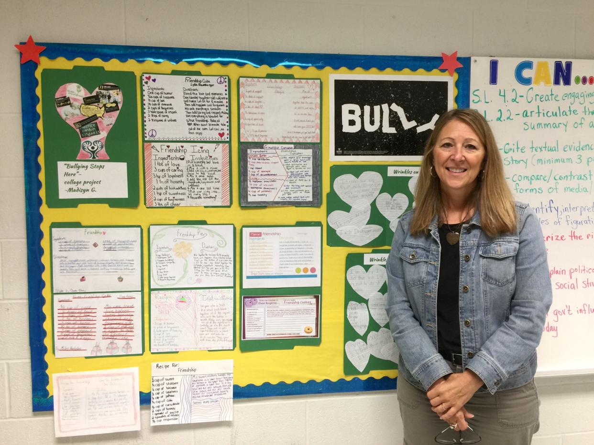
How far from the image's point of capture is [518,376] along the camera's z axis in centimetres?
130

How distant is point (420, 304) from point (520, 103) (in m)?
0.93

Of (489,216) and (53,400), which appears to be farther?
(53,400)

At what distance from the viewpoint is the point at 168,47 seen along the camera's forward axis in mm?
1531

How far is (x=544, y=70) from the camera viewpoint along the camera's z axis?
66.6 inches

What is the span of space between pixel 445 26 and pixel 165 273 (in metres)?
1.40

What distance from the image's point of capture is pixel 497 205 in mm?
1284

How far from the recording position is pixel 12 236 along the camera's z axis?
5.00ft

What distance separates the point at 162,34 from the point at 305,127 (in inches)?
23.6

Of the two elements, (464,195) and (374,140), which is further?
(374,140)

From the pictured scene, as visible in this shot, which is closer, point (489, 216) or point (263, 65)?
point (489, 216)

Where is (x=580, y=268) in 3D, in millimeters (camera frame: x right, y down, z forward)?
(1136, 183, 1742)

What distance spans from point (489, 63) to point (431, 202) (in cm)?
68

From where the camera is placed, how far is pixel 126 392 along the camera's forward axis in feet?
5.20

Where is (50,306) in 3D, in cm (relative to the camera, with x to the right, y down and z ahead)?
(-87, 30, 154)

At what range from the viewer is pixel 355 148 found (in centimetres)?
163

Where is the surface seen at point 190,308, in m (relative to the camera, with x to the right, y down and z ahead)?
(-0.39, 0.32, 1.60)

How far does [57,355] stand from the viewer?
1.55 m

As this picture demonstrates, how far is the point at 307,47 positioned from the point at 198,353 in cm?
120

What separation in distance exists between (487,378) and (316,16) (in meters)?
1.33

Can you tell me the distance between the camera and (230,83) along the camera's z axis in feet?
5.13
